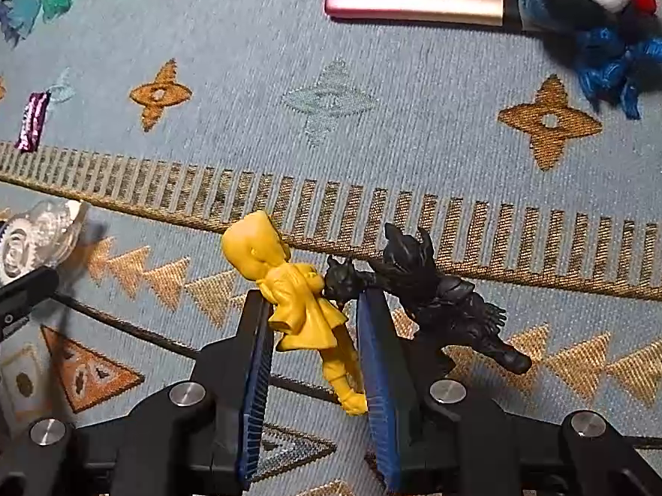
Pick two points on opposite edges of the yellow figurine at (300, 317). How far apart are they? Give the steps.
Actual size ≈ 1.7 cm
Endpoints: (276, 332), (331, 300)
Size in the image = √((331 - 276)² + (332 - 300)²) = 64 px
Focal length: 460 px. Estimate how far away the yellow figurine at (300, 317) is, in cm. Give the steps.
Depth = focal length × actual size / size in the image = 460 × 1.7 / 64 = 12.2 cm
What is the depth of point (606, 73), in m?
0.16
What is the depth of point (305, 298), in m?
0.11
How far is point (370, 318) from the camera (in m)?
0.11
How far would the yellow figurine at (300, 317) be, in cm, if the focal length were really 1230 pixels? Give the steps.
Depth = focal length × actual size / size in the image = 1230 × 1.7 / 64 = 32.7 cm
